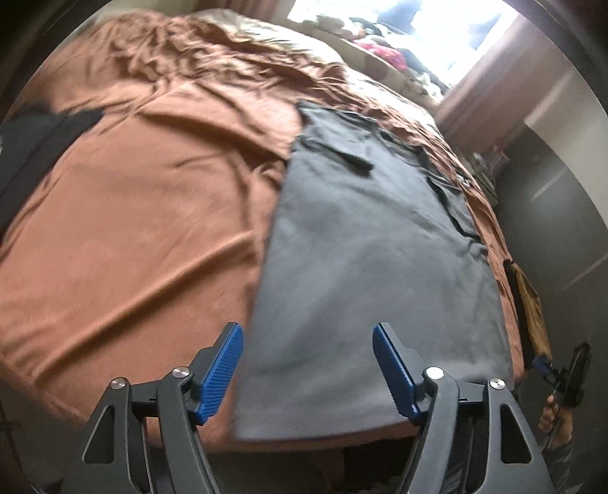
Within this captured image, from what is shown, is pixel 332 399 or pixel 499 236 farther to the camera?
pixel 499 236

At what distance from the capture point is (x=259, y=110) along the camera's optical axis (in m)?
0.386

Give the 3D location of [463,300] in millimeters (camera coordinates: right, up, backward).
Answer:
(265, -62, -328)

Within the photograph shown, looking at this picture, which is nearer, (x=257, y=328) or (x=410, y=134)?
(x=257, y=328)

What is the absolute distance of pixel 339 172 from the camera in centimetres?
34.9

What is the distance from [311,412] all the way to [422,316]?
0.188 meters

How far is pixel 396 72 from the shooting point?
1.113m

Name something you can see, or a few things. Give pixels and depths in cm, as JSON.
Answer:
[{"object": "bed", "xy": [133, 236], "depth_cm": 16.9}, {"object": "gray shirt", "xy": [364, 274], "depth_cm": 25.8}]

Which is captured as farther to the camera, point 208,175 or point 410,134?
point 410,134

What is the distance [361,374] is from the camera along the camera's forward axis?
18.7 cm

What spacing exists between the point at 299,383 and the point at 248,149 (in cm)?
28.7

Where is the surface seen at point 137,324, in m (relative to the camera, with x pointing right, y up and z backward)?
(-0.123, -0.045, -0.136)

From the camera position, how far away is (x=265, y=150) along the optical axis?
288 millimetres

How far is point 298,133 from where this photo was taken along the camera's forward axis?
387 millimetres

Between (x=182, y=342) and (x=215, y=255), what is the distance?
0.078 meters

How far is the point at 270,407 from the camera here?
0.481 feet

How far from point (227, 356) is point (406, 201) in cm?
41.7

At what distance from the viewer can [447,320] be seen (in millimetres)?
285
